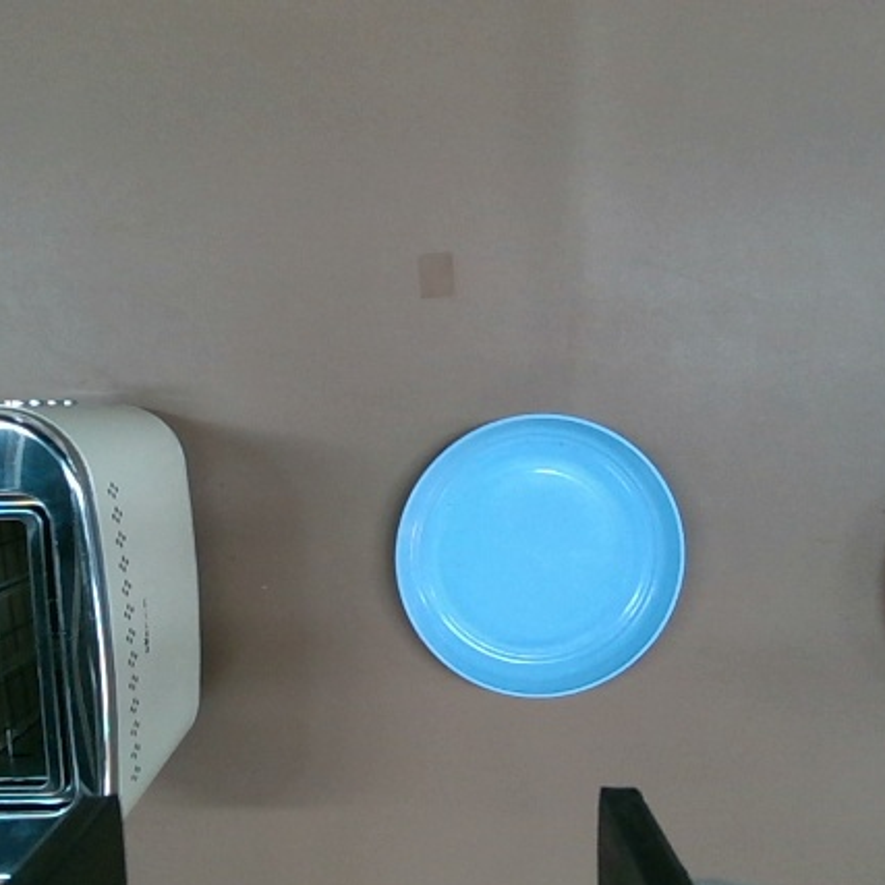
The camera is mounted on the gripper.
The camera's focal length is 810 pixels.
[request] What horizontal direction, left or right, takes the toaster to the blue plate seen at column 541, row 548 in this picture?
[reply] right
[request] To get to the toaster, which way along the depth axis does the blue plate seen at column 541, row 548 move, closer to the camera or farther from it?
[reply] closer
